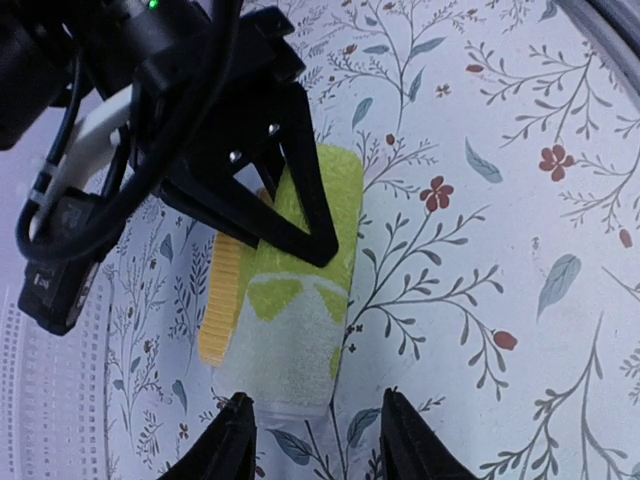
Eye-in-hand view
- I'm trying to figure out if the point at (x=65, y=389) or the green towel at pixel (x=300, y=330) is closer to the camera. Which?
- The green towel at pixel (x=300, y=330)
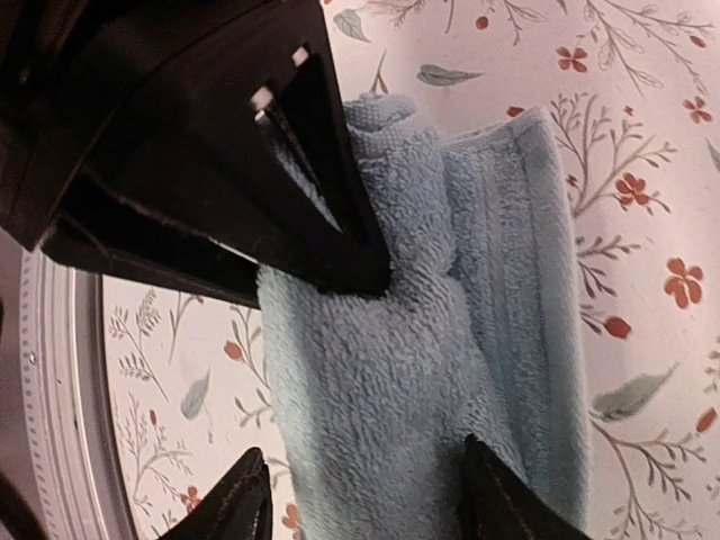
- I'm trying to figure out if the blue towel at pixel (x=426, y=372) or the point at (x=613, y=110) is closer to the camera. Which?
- The blue towel at pixel (x=426, y=372)
